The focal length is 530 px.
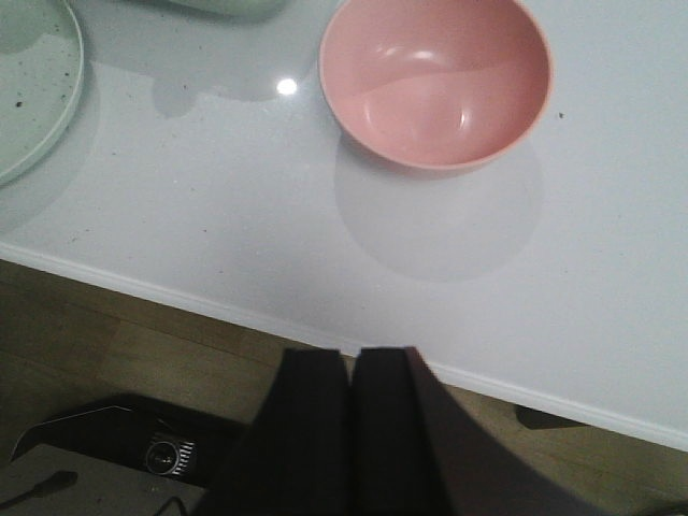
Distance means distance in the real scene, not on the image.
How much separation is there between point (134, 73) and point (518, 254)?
0.936 feet

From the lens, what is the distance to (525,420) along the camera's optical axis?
3.288 ft

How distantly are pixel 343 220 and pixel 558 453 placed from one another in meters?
0.889

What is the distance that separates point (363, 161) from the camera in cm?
35.3

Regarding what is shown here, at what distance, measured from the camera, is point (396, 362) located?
104mm

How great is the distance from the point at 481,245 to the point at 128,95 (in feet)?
0.843

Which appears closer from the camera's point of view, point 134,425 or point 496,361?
point 496,361

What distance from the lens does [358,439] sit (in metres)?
0.085

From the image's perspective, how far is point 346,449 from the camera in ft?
0.263

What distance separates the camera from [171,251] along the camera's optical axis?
0.333m

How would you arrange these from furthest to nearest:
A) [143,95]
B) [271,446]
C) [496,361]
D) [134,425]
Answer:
[134,425] > [143,95] > [496,361] > [271,446]

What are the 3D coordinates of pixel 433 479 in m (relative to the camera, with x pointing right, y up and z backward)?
(0.013, -0.032, -0.072)

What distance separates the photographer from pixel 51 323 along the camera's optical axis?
3.535 feet

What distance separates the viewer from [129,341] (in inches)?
41.93

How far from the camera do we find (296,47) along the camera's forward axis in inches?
14.92

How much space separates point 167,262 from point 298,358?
0.817 feet

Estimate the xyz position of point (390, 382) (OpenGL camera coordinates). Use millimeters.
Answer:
(9, -25, -97)

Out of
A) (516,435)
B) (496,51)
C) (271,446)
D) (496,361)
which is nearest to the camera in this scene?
(271,446)

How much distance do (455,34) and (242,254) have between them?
195mm

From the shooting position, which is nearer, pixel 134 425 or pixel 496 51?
pixel 496 51

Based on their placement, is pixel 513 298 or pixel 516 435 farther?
pixel 516 435

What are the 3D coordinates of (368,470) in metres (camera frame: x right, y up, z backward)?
(0.004, -0.032, -0.077)

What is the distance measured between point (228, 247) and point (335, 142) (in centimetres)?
10.1
